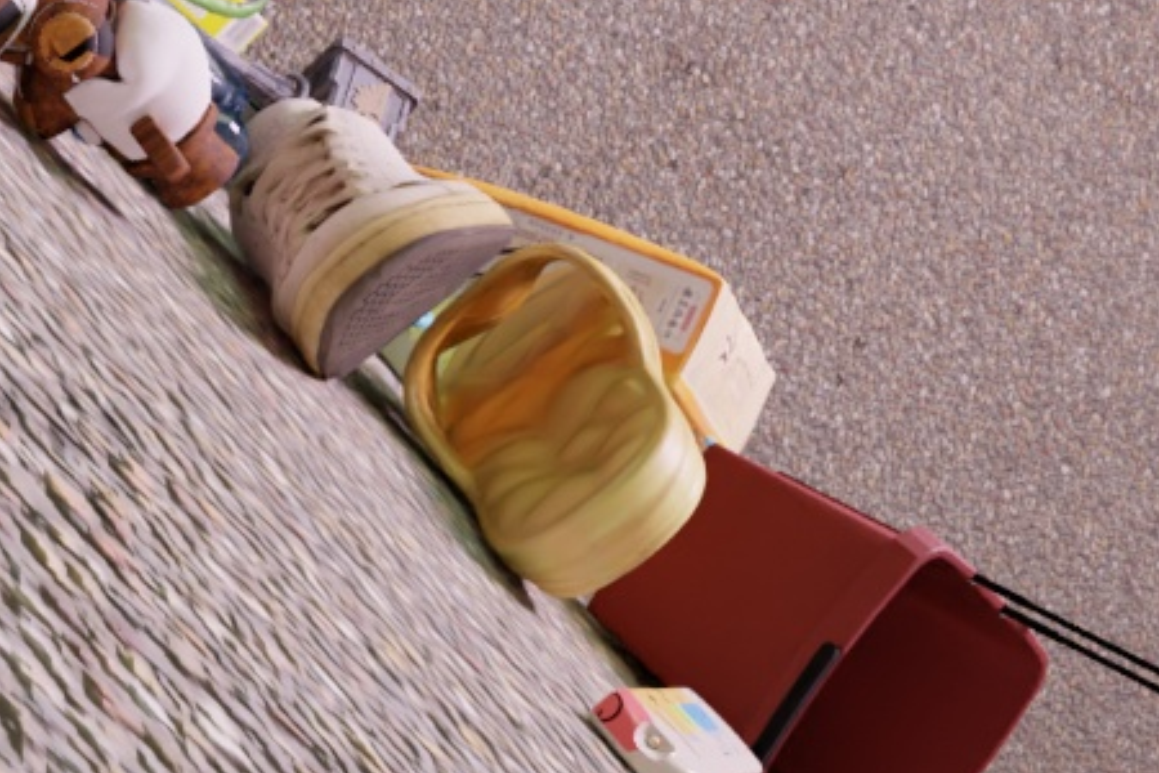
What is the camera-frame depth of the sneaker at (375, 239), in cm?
89.6
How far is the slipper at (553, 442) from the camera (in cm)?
90.5
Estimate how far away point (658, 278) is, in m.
1.213
